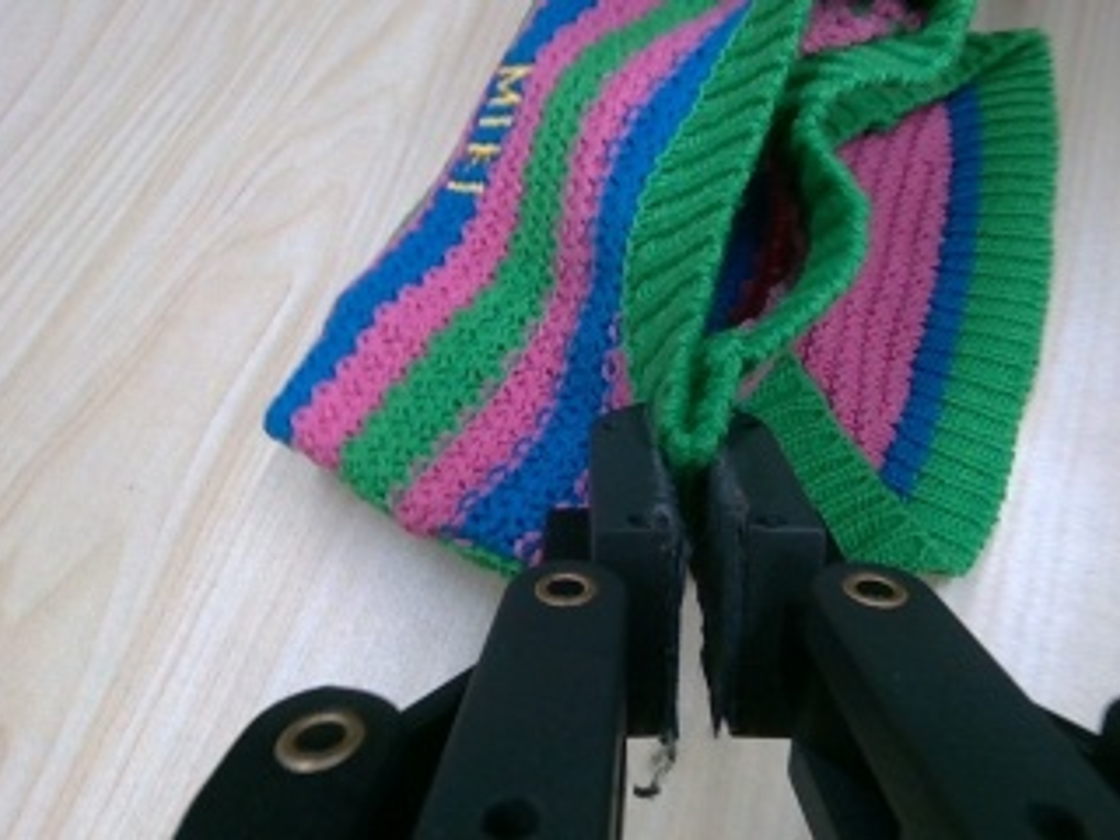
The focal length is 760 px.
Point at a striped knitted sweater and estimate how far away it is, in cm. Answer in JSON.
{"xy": [733, 299], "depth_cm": 14.0}
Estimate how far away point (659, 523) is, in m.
0.079
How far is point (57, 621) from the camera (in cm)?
16.1
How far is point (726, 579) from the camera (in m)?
0.079
